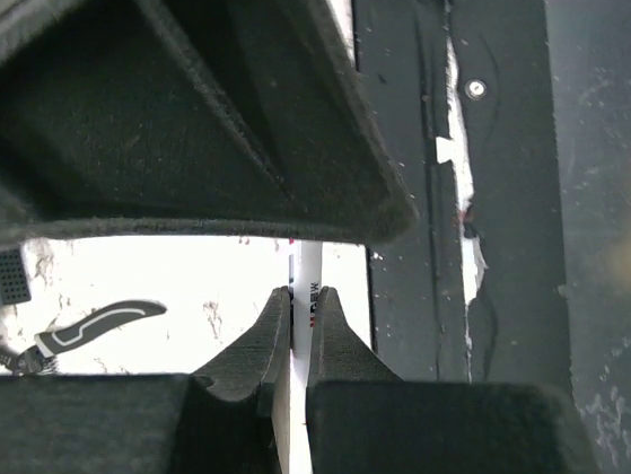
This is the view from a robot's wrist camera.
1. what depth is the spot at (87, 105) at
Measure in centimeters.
Approx. 7.0 cm.
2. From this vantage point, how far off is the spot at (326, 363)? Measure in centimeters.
Approx. 8.4 cm.
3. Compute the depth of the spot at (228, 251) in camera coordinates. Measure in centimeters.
Approx. 31.5 cm.
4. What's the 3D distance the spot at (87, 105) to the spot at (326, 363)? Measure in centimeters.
Approx. 6.0 cm.
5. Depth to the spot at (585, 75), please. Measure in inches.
Approx. 10.6 in.
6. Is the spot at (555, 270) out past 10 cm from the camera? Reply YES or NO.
YES.
